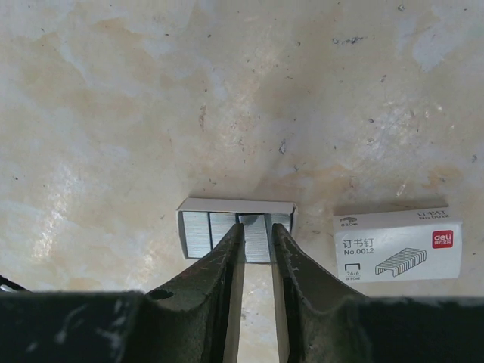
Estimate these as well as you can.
what's the forward distance to the grey staple block at (196, 218) from the fingertips along the approach axis
In cm, please. Return JSON. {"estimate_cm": 0.8}
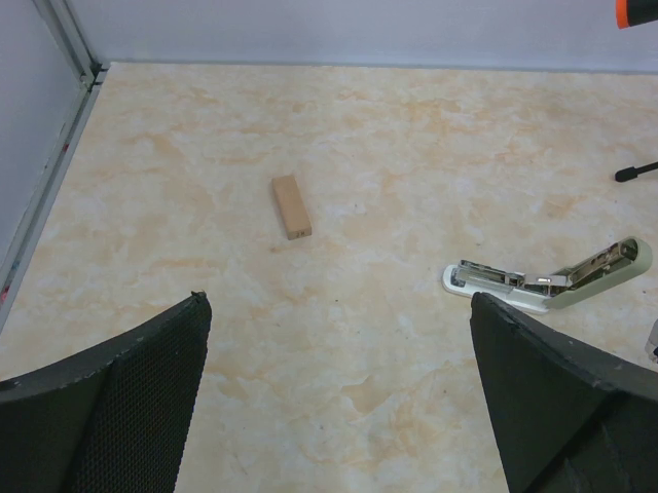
what's the forward distance to the wooden block from the fingertips along the approach axis
In cm, please. Return JSON. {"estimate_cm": 23.7}
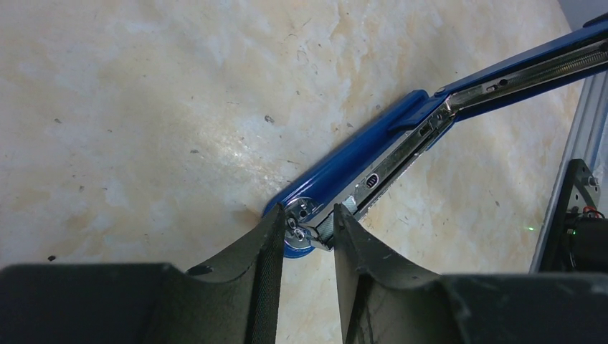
what's the forward distance to the blue stapler from the fingertips along the approach axis
In cm, please. Return JSON. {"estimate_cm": 2.9}
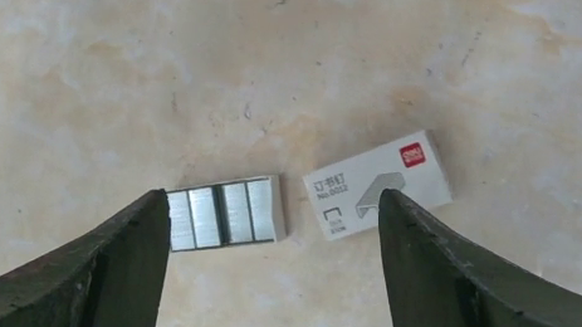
what's the forward distance to the small white box at (400, 166) from the fingertips along the approach axis
In cm, please. Return JSON. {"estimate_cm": 4.7}
